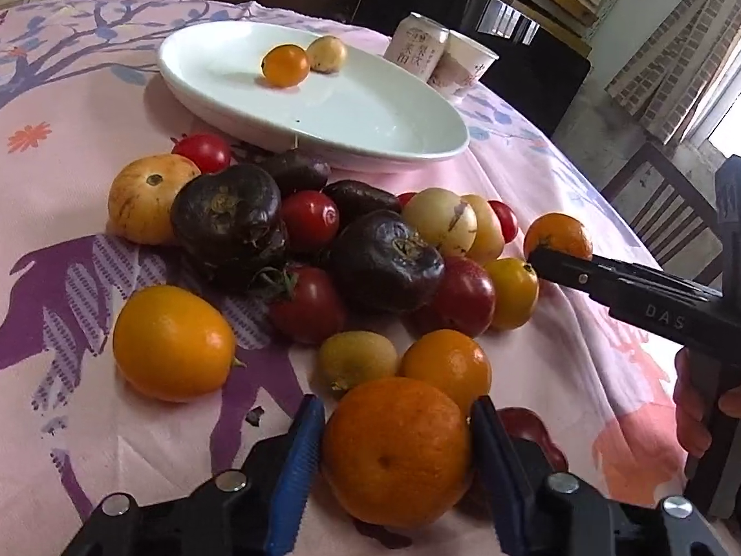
Prompt: Does the width of the large round orange near (396,439) exceed 3 cm? Reply YES or NO.
Response: YES.

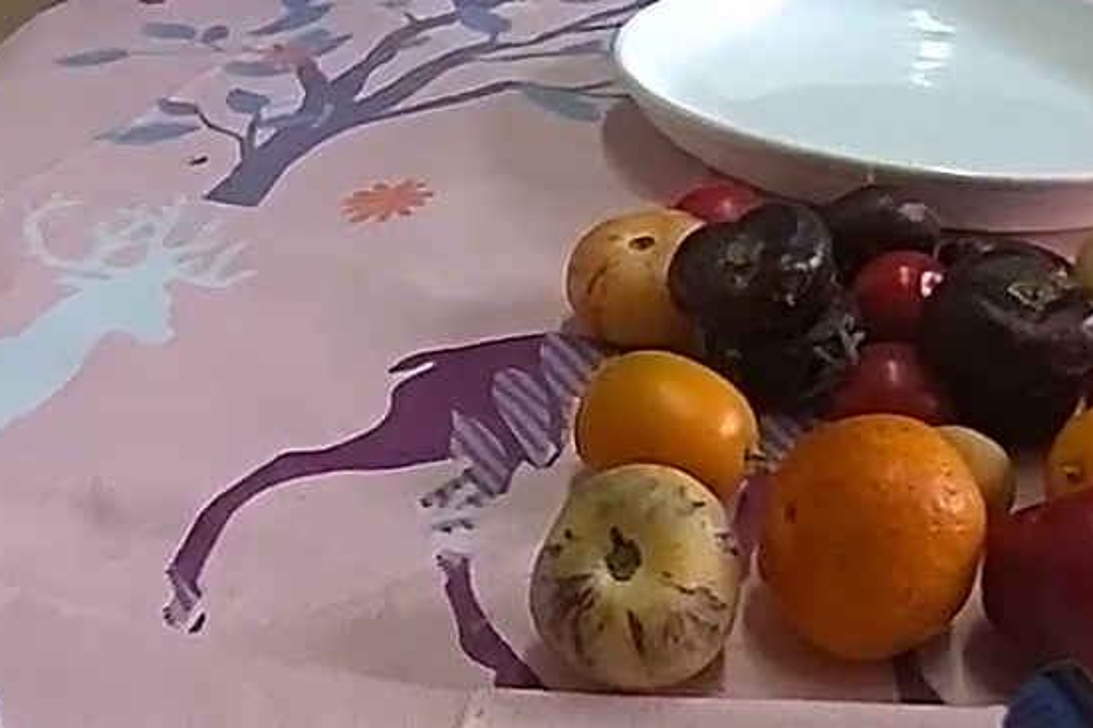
Prompt: Does the width of the pale tan round fruit near (637,576) exceed 5.4 cm? Reply YES or NO.
Response: NO.

